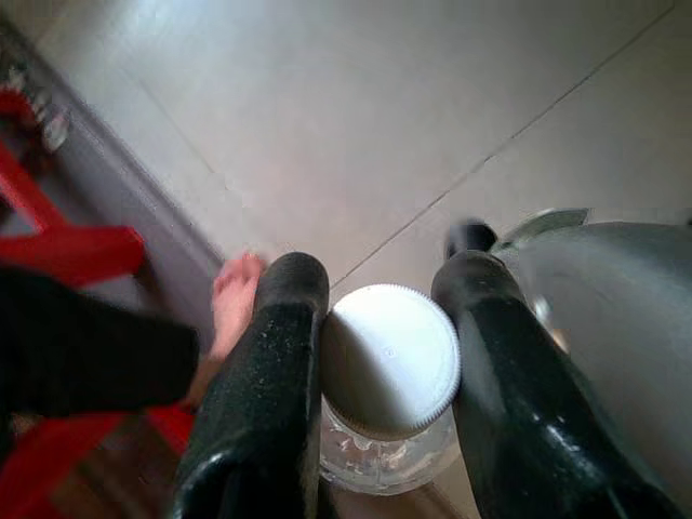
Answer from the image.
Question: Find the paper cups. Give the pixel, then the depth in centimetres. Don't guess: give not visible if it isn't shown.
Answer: not visible

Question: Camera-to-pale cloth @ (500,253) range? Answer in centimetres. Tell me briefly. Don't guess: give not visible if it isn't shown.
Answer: not visible

Question: Any floor in view? (yes/no)
Answer: yes

